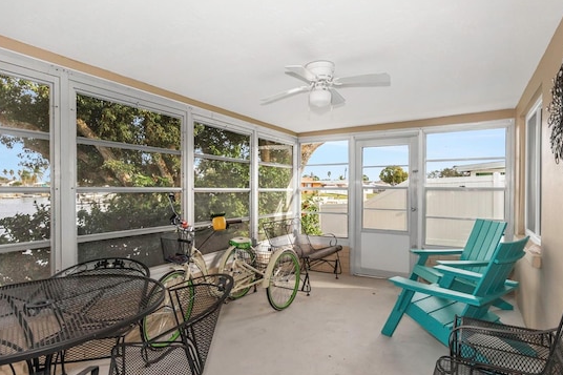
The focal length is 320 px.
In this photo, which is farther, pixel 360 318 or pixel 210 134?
pixel 210 134

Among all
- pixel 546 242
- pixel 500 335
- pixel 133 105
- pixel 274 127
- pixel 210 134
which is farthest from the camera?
pixel 274 127

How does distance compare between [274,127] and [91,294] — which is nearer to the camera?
[91,294]

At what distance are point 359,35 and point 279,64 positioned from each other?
2.39 ft

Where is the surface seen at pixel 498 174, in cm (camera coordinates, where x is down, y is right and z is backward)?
(-16, 286, -418)

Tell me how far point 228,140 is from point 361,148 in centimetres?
219

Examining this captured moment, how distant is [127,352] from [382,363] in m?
1.84

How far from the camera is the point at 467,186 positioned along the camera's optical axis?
14.4 feet

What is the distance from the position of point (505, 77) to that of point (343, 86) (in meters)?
1.66

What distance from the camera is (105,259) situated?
8.40 feet

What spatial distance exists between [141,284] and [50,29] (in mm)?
1743

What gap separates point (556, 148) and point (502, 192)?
2558mm

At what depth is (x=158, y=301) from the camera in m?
1.64

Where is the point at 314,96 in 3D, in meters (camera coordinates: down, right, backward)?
(-0.69, 0.26, -2.50)

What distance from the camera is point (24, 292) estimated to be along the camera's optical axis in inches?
71.3

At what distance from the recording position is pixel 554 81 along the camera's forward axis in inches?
75.2

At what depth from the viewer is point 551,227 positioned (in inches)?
83.2

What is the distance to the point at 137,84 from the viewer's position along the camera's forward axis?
10.3 feet

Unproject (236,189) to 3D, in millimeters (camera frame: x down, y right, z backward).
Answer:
(33, -597, -4402)

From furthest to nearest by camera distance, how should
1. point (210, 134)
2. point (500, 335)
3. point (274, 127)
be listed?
point (274, 127) > point (210, 134) > point (500, 335)

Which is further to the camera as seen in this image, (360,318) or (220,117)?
(220,117)

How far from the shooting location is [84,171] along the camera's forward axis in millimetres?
2763

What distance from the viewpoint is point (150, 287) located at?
2034mm
